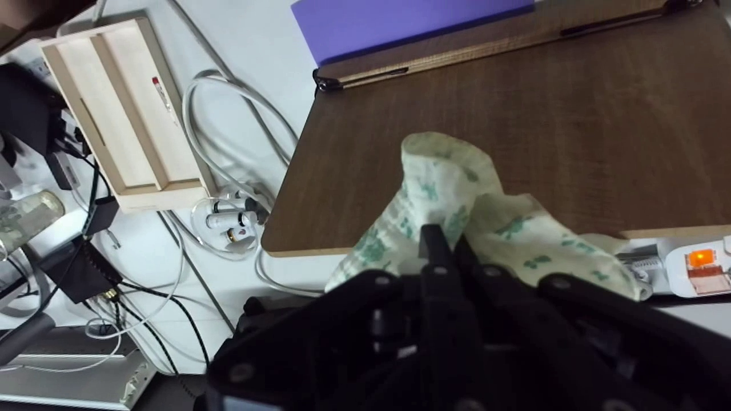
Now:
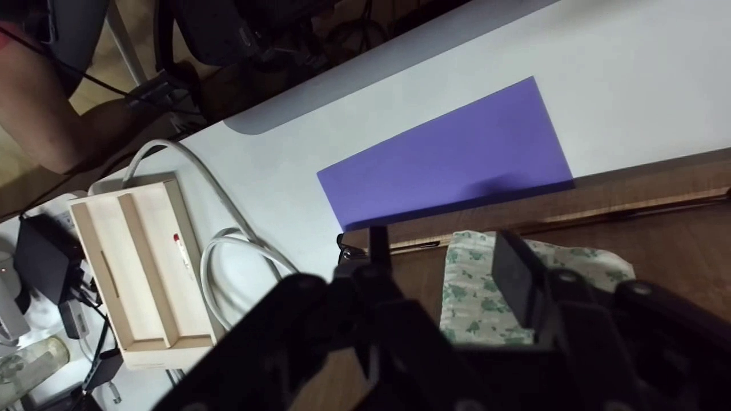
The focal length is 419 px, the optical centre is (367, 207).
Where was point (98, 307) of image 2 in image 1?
[86, 157]
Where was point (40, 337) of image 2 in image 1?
[32, 191]
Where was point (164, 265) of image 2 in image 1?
[146, 110]
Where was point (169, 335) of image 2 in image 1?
[159, 180]
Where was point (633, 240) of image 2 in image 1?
[577, 53]
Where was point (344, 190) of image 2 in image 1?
[318, 24]
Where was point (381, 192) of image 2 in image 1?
[354, 24]
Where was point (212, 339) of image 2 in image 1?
[201, 182]
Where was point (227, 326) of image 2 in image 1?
[217, 169]
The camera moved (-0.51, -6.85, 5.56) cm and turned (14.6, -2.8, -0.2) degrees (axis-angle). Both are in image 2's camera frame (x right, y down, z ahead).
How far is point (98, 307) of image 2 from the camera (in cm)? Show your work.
In image 1: (86, 157)
Lens distortion: small
Without the rotation = (86, 157) rotated by (-14.6, 2.8, 0.2) degrees = (114, 263)
Shift in y = 263 - 307 = -44 px
Pixels from centre = 263 - 207 = 56 px
Depth = (focal length * move down - pixels from centre * move ahead) / shift = (419 * (-6.85) - 56 * 5.56) / (-44) = (-2870.15 - 311.36) / (-44) = -3181.51 / (-44) = 72.3 cm
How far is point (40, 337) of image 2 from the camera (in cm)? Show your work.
In image 1: (32, 191)
Lens distortion: small
Without the rotation = (32, 191) rotated by (-14.6, 2.8, 0.2) degrees = (57, 297)
Shift in y = 297 - 337 = -40 px
Pixels from centre = 297 - 207 = 90 px
Depth = (focal length * move down - pixels from centre * move ahead) / shift = (419 * (-6.85) - 90 * 5.56) / (-40) = (-2870.15 - 500.4) / (-40) = -3370.55 / (-40) = 84.3 cm
